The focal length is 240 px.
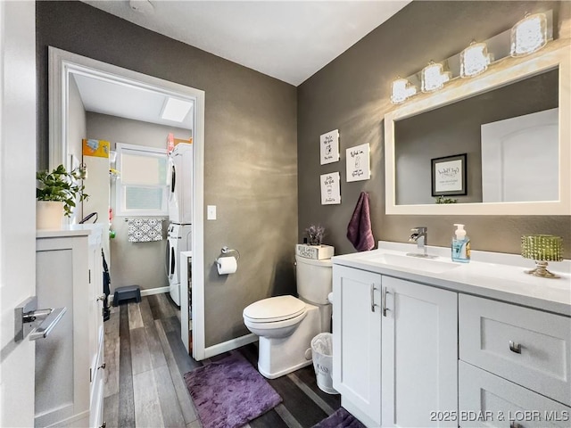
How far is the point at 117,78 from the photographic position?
1.64 metres

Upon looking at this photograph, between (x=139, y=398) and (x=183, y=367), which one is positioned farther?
(x=183, y=367)

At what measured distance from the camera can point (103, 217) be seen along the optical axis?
2.78 m

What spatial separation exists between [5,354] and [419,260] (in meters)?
1.62

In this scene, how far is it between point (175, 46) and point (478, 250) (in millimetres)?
2494

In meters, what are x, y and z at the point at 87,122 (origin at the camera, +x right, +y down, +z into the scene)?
(-2.54, -1.17, 3.03)

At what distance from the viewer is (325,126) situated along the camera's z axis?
85.7 inches

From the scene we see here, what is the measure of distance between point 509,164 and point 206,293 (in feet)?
7.13

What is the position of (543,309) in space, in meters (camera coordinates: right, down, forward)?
(0.79, 0.29, 0.72)

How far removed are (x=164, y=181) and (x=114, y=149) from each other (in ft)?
2.37

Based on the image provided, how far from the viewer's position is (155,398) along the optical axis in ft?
5.00

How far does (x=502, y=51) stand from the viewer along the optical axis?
1172 mm

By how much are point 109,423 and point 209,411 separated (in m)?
0.55

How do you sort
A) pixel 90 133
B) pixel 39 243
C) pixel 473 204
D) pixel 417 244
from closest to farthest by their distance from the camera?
pixel 39 243 → pixel 473 204 → pixel 417 244 → pixel 90 133

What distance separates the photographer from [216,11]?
1.57 meters

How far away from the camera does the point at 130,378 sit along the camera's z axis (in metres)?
1.70

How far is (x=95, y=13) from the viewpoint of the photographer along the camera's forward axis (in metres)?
1.55

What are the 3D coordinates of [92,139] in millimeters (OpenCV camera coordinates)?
(-2461, -949, 3006)

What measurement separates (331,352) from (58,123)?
2312mm

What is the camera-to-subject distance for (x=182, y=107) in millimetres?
2857

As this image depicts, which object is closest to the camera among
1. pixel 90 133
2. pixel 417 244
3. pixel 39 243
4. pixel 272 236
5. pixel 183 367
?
pixel 39 243

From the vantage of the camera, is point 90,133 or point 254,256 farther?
point 90,133

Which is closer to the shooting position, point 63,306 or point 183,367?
point 63,306
